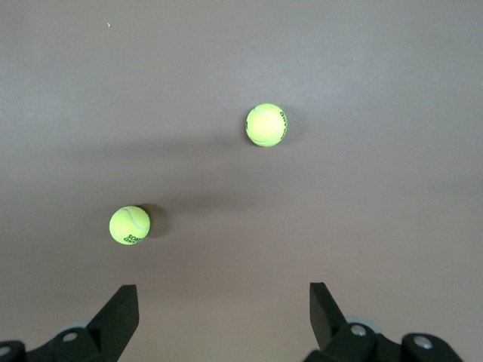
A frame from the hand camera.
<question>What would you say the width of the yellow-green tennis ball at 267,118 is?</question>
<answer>Something like 0.063 metres.</answer>
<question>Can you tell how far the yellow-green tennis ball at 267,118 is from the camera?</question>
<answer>It's about 0.445 metres away.</answer>
